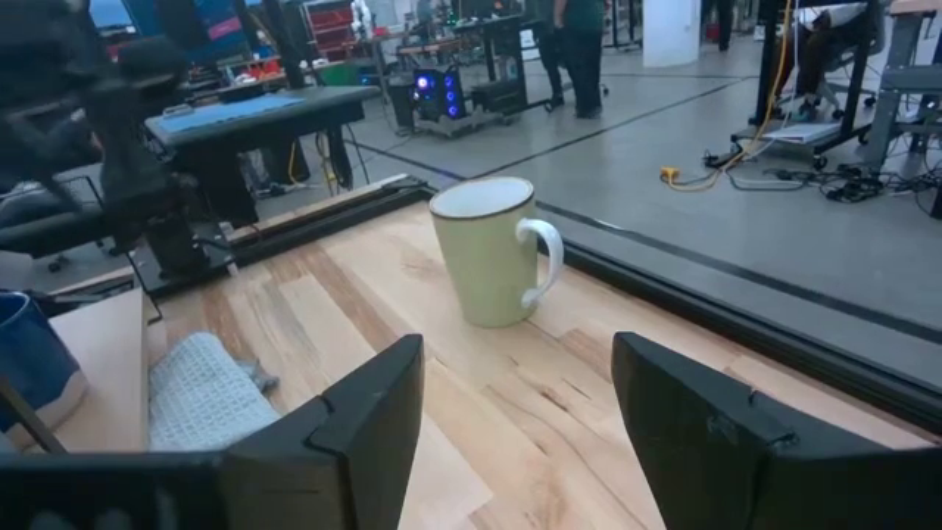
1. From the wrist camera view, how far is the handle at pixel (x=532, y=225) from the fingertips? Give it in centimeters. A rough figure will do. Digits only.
29
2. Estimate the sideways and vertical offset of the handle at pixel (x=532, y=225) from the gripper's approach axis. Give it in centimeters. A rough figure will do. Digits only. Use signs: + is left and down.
-4, +5
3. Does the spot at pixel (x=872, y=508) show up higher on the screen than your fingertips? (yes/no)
No
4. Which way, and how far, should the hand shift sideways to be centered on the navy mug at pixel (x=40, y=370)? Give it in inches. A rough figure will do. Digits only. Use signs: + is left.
+12
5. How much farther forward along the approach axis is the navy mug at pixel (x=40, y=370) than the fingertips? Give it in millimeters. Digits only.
191
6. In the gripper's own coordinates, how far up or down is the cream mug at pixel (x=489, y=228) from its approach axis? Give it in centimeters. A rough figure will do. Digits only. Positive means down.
+5
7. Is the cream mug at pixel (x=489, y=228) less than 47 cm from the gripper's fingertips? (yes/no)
Yes
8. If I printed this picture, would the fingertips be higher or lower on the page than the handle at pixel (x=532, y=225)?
Lower
